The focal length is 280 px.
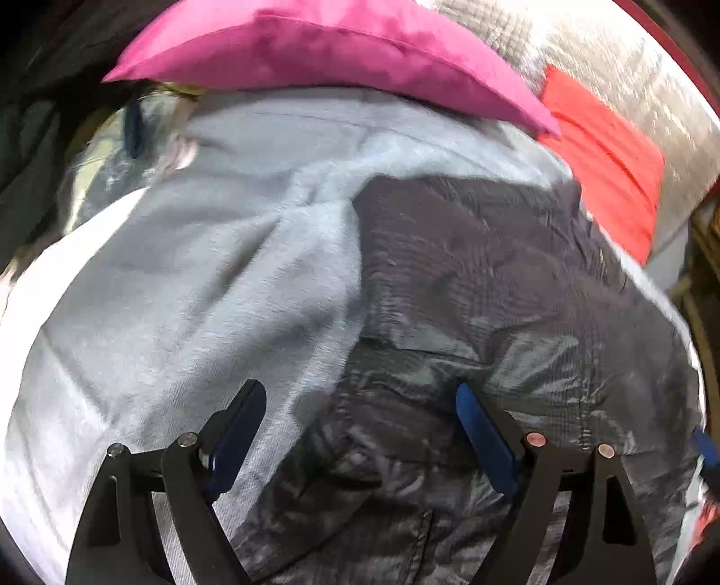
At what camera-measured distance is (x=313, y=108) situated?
204 millimetres

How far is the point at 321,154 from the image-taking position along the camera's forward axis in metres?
0.22

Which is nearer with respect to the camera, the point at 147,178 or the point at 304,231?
the point at 304,231

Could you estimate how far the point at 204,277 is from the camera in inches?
6.01

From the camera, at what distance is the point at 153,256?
0.16m

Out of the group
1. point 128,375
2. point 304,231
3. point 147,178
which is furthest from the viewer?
point 147,178

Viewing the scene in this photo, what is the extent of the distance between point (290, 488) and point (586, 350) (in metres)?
0.16

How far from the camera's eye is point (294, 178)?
224 mm

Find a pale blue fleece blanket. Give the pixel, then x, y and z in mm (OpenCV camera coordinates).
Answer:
(216, 288), at (-85, -11, 149)

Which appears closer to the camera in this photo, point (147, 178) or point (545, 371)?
point (545, 371)

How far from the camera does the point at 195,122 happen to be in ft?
0.64

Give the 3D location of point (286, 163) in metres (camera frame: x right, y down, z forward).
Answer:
(-0.069, -0.136, 0.231)

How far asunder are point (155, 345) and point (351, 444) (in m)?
0.12

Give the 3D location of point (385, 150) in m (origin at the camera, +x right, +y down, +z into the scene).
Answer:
(0.022, -0.133, 0.209)

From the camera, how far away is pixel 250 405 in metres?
0.09

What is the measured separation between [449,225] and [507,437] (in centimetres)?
13.2

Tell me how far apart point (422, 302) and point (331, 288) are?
5.5cm

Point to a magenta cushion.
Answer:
(324, 50)

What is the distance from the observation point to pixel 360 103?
8.04 inches
